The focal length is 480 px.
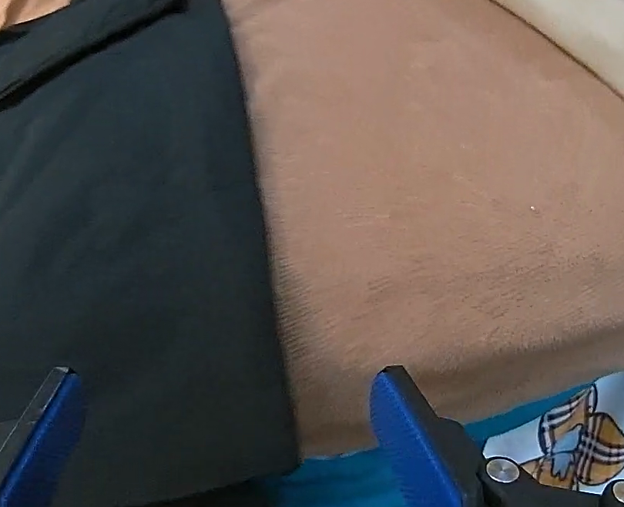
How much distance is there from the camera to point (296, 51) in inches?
10.76

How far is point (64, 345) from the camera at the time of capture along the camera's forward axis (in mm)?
170

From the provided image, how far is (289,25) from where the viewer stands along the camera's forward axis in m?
0.30

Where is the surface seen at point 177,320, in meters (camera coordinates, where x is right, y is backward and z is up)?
(-0.048, -0.165, -0.024)

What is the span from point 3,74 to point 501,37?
529 mm

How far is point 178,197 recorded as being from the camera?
204mm

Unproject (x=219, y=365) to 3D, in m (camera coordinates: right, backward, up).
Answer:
(-0.029, -0.151, -0.037)

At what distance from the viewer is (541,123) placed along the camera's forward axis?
7.17 inches

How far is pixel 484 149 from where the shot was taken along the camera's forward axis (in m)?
0.18

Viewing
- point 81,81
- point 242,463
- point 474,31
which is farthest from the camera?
point 81,81

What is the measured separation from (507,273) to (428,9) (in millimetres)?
195

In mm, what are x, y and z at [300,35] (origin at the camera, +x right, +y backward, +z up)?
(-3, -285, 140)

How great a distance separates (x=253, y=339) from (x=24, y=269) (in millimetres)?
134

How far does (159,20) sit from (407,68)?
10.04 inches

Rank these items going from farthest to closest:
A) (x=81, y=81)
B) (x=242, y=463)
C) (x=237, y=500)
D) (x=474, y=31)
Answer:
(x=81, y=81)
(x=474, y=31)
(x=237, y=500)
(x=242, y=463)

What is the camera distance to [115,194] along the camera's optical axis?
218 mm

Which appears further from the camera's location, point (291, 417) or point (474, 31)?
point (474, 31)

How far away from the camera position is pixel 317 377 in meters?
0.14

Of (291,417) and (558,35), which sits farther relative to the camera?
(558,35)

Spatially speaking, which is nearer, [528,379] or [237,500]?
[528,379]

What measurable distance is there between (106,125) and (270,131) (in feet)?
0.38

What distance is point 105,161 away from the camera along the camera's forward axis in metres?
0.24

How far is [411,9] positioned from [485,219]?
176 mm
